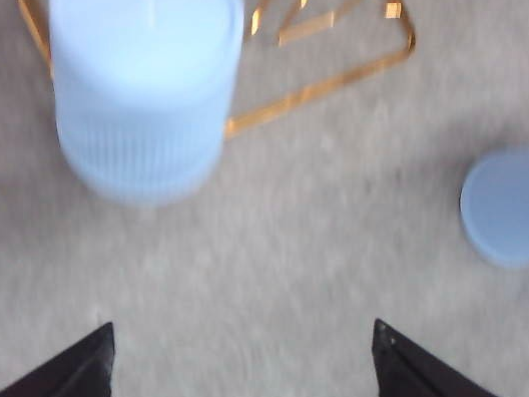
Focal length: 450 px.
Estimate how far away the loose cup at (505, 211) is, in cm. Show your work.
Physical size ~ 8.3 cm
Edges: (505, 149), (505, 266)
Apparent size = 266 - 149 = 117 px
Depth = focal length * physical size / apparent size = 450 * 8.3 / 117 = 31.9 cm
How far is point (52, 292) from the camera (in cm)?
26.6
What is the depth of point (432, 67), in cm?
32.8
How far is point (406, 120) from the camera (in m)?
0.321
